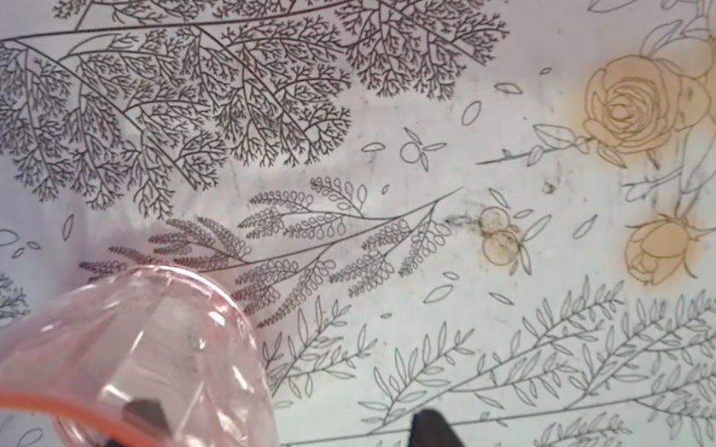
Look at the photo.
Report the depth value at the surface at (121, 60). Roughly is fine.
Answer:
about 6 in
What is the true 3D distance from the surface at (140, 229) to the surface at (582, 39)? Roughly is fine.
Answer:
about 5 in
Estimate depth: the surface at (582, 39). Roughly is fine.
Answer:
about 7 in
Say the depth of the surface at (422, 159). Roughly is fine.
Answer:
about 7 in
